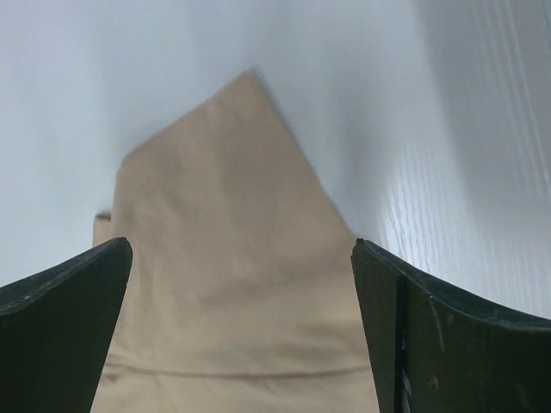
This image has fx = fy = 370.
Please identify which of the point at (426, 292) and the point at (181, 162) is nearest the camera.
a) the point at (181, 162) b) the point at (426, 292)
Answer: b
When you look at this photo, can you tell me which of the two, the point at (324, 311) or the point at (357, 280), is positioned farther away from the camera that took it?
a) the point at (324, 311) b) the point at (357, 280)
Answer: a
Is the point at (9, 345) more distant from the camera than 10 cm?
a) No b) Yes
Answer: a
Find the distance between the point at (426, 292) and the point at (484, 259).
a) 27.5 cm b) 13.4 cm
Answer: b
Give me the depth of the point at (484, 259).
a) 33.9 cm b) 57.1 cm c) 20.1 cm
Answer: c
